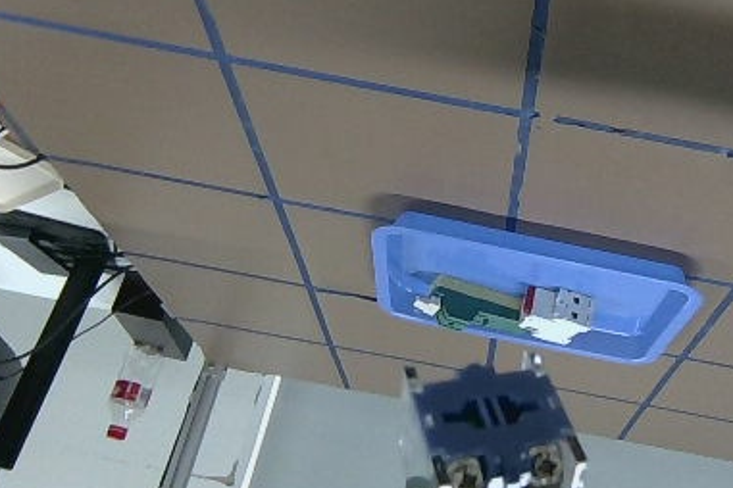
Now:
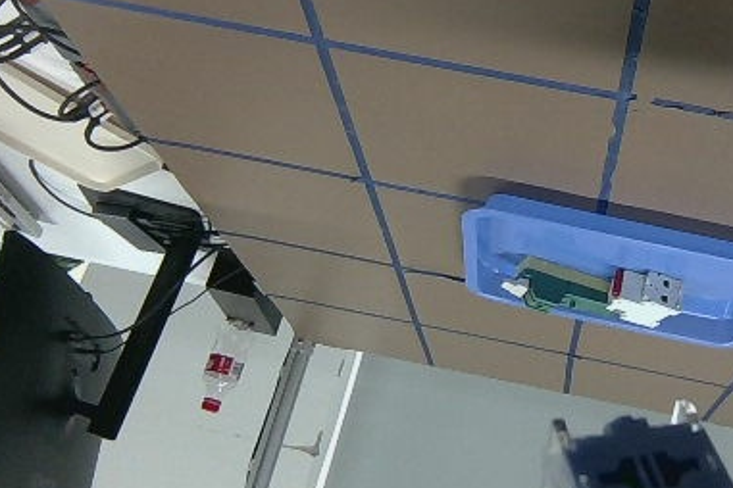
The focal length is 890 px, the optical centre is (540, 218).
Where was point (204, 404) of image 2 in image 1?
[110, 432]
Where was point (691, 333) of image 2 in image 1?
[603, 350]
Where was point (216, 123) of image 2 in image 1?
[117, 140]
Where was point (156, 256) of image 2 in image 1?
[58, 279]
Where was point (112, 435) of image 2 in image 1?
[9, 464]
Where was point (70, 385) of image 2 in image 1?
out of view
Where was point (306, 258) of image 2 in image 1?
[215, 279]
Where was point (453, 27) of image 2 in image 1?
[355, 44]
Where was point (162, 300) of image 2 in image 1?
[64, 324]
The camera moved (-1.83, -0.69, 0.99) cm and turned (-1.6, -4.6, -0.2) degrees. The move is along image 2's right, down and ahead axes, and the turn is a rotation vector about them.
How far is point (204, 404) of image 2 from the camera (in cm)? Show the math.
Match in image 1: (110, 432)
Lens distortion: small
With the camera's turn undone = (110, 432) rotated by (1.6, 4.6, 0.2) degrees = (197, 398)
Disparity in x = 197 - 204 = -7 px, too small to triangulate
Depth by eye ≈ 150.9 cm
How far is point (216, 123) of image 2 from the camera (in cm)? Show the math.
Match in image 1: (117, 140)
Lens distortion: small
With the camera's turn undone = (117, 140) rotated by (1.6, 4.6, 0.2) degrees = (201, 117)
Disparity in x = 201 - 216 = -15 px
Pixels from centre = 201 - 540 = -339 px
Depth = (focal length * move right - pixels from centre * move ahead) / disparity = (890 * (-1.83) - (-339) * 0.99) / (-15) = (-1628.7 - (-335.61)) / (-15) = -1293.09 / (-15) = 86.2 cm
